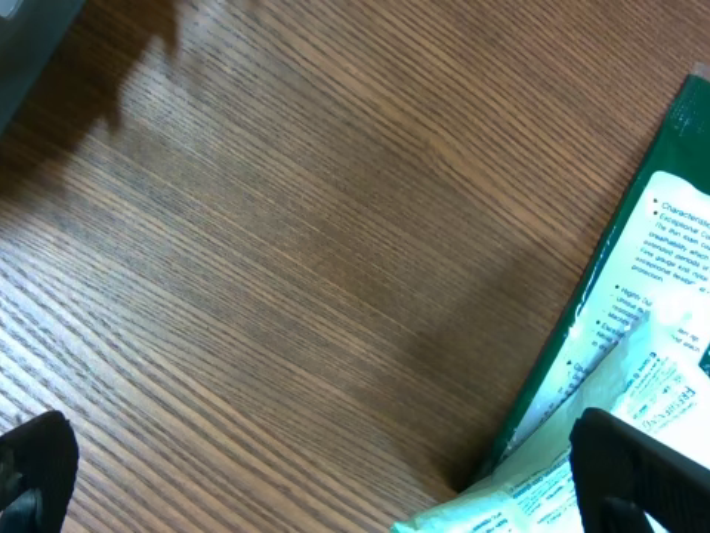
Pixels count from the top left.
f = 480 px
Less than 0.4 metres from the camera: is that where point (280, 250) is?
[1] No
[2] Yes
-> [2]
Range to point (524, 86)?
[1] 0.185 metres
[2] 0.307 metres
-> [1]
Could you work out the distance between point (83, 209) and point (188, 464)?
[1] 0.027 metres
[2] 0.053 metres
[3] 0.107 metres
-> [3]
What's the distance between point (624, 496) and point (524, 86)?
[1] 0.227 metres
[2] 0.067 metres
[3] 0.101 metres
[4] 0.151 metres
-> [4]
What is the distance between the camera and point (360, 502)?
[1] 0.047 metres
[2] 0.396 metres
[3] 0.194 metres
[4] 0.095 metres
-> [3]
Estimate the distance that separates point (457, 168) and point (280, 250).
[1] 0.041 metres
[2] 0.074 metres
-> [2]
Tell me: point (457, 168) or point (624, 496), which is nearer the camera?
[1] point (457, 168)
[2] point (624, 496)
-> [2]
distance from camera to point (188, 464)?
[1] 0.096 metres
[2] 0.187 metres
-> [2]
